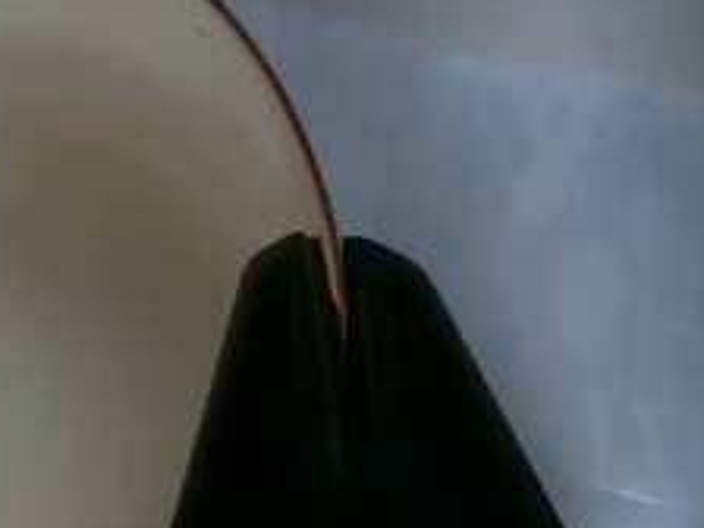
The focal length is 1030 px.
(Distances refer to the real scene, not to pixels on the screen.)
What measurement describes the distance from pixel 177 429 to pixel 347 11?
40.1 centimetres

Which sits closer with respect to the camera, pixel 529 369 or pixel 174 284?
pixel 174 284

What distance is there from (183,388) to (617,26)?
41.0cm

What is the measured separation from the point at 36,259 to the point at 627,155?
524 millimetres

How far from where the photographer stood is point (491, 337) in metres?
0.66

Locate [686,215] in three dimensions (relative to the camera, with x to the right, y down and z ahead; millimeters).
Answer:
(196, -28, 631)

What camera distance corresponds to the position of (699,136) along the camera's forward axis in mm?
624

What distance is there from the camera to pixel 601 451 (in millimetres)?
655

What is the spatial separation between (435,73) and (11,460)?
1.697 ft

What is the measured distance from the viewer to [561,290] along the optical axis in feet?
2.12

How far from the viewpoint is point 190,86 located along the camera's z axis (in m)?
0.14

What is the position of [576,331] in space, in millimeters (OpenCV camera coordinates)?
(136, 42, 648)

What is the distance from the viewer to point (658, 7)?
50.2 cm

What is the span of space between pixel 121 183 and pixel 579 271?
52.2 centimetres

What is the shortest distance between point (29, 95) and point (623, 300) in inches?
21.06

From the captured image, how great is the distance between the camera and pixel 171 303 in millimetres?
148

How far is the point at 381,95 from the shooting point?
2.108 feet

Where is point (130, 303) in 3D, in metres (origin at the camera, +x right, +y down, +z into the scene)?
(-0.033, 0.006, 0.150)

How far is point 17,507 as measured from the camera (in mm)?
151

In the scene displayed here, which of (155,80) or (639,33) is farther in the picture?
(639,33)
